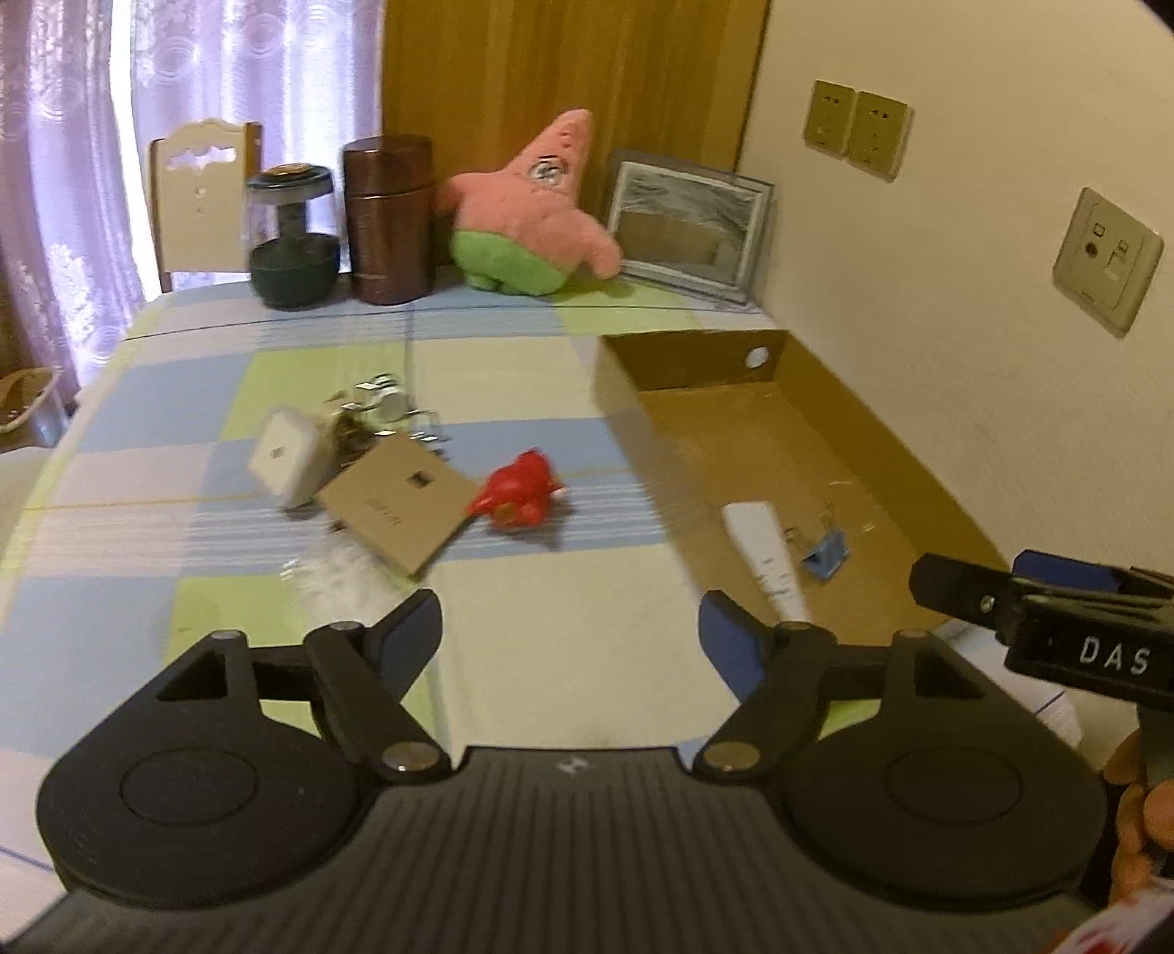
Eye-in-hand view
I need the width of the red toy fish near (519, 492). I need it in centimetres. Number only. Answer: 4.7
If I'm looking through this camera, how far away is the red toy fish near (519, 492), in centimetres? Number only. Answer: 35.2
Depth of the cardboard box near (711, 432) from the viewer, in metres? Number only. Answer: 0.480
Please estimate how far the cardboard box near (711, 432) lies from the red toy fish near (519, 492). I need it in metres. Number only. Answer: 0.209
